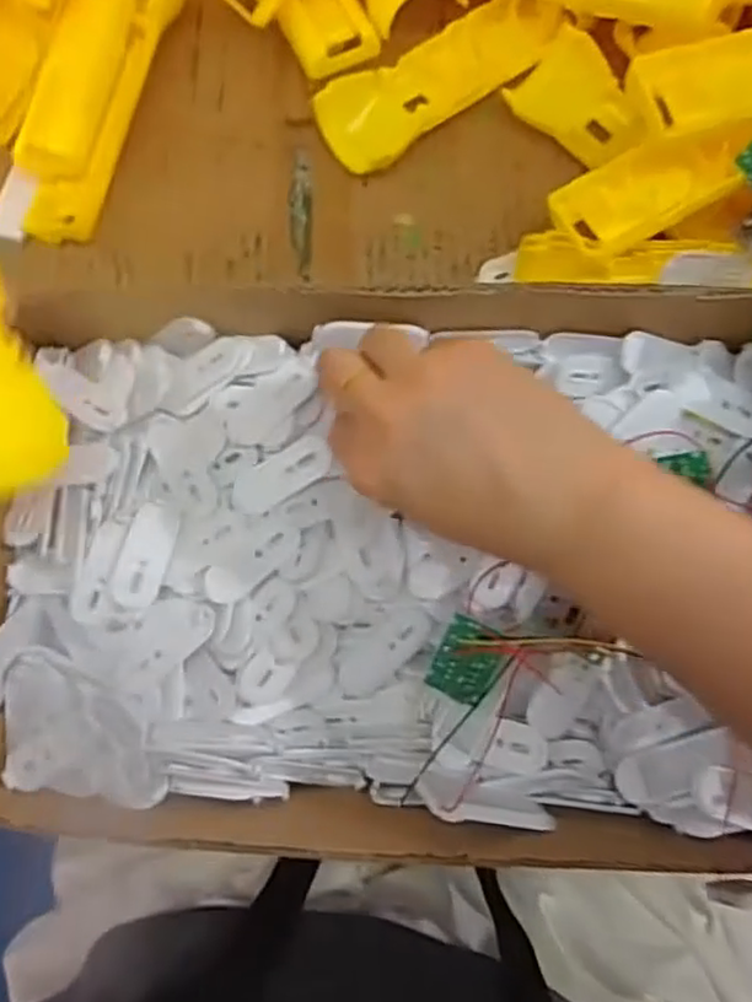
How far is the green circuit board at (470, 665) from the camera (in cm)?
34.0
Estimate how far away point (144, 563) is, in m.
0.35
